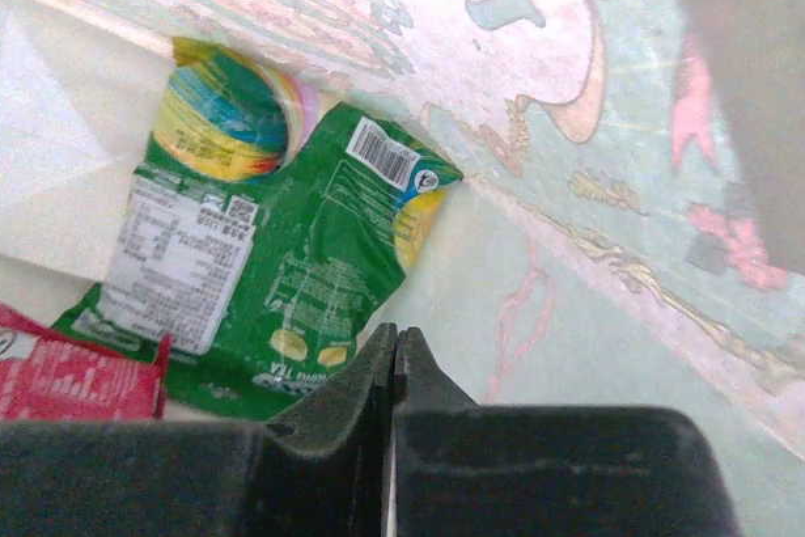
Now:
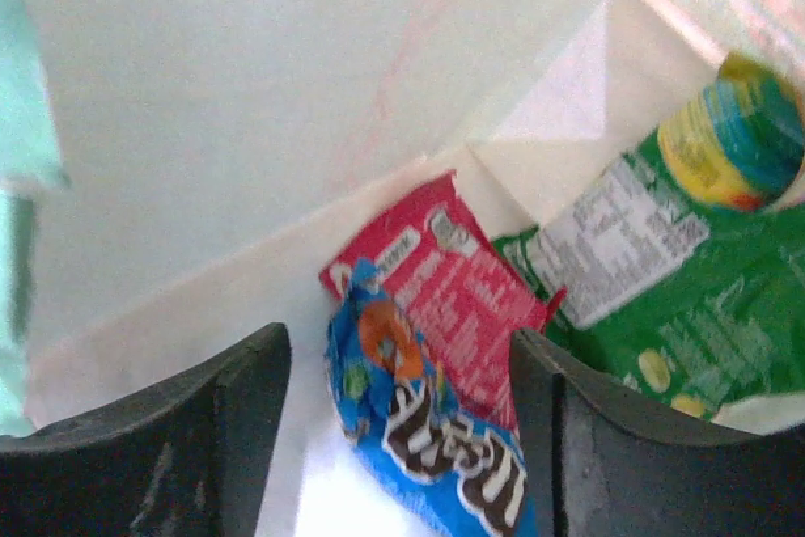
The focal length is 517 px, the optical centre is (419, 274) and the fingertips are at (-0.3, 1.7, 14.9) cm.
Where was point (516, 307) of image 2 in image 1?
[117, 382]
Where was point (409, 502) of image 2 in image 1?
out of view
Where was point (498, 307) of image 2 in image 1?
[94, 392]
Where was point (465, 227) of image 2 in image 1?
[8, 327]
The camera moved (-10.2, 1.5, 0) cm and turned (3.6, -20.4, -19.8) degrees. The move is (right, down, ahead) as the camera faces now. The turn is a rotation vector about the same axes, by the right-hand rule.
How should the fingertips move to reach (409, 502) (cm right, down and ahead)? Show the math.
In image 1: out of view, so can't triangulate
Depth ≈ 17.2 cm
Right of the camera = (x − centre x) × depth / focal length = (409 − 419) × 17.2 / 517 = -0.3 cm
Down from the camera = (y − centre y) × depth / focal length = (502 − 274) × 17.2 / 517 = 7.6 cm
From the fingertips = (right, down, depth) − fingertips = (-0.3, 7.6, 17.2) − (-0.3, 1.7, 14.9) = (0.0, 5.9, 2.3) cm
Between the fingers? no
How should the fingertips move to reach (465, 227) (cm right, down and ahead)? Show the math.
In image 1: (8, 327)
Lens distortion: small
With the camera's turn undone = (8, 327) rotated by (-3.6, 20.4, 19.8) degrees = (247, 258)
Shift in x = 247 − 465 = -218 px
Pixels from centre = 247 − 419 = -172 px
Depth = (focal length × move right − pixels from centre × move ahead) / shift = (517 × (-10.2) − (-172) × 0) / (-218) = (-5273.4 − 0) / (-218) = -5273.4 / (-218) = 24.2 cm
Right of the camera = (x − centre x) × depth / focal length = (465 − 419) × 24.2 / 517 = 2.2 cm
Down from the camera = (y − centre y) × depth / focal length = (227 − 274) × 24.2 / 517 = -2.2 cm
From the fingertips = (right, down, depth) − fingertips = (2.2, -2.2, 24.2) − (-0.3, 1.7, 14.9) = (2.5, -3.9, 9.3) cm
Between the fingers? no
